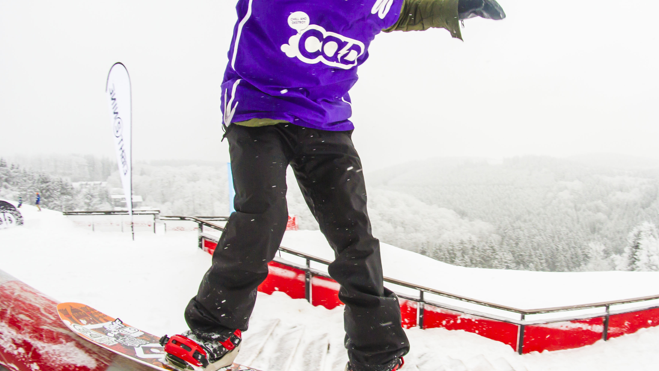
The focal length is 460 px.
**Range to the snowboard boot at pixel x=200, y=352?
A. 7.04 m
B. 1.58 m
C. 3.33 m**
B

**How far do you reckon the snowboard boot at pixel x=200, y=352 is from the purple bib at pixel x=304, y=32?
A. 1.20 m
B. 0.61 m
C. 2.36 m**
A

